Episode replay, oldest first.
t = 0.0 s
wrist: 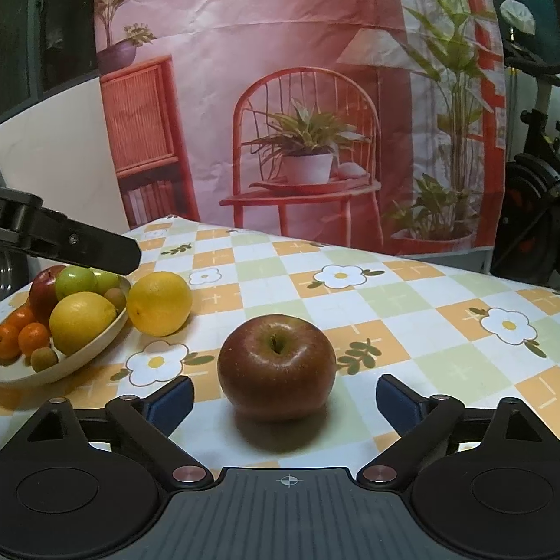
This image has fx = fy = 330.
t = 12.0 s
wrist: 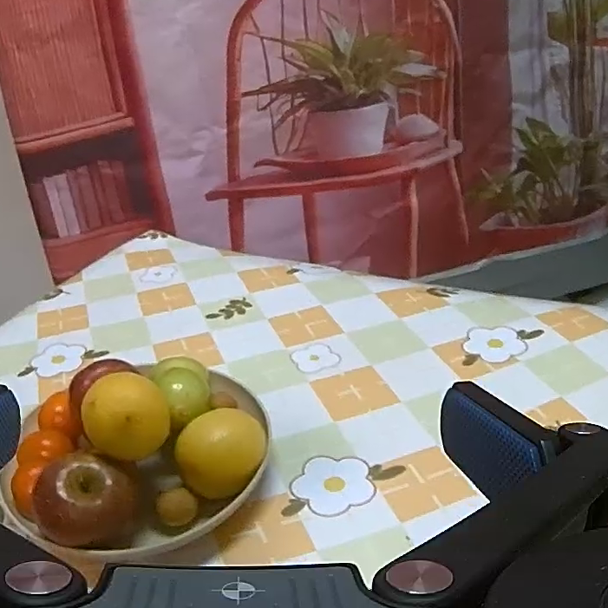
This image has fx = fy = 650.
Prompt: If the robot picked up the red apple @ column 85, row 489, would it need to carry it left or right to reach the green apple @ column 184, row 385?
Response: right

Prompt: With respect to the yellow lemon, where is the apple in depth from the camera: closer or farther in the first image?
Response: closer

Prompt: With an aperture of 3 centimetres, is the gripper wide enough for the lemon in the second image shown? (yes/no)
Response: no

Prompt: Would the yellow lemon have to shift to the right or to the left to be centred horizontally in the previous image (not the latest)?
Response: right

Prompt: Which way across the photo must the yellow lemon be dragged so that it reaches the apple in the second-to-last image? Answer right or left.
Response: right

